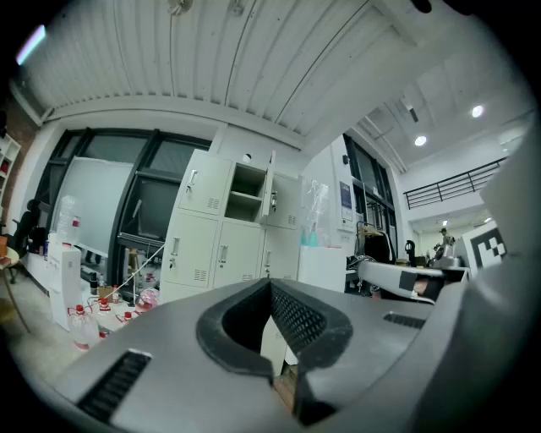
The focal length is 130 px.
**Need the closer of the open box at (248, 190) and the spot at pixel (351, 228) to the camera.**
The open box at (248, 190)

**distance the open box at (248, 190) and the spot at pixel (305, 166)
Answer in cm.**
Approximately 105.1 centimetres

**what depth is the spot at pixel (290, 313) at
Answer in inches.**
Approximately 2.8 inches

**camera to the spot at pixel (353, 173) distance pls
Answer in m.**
Approximately 3.047 metres

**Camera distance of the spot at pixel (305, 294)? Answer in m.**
Approximately 0.073 metres

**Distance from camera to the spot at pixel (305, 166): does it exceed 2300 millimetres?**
No

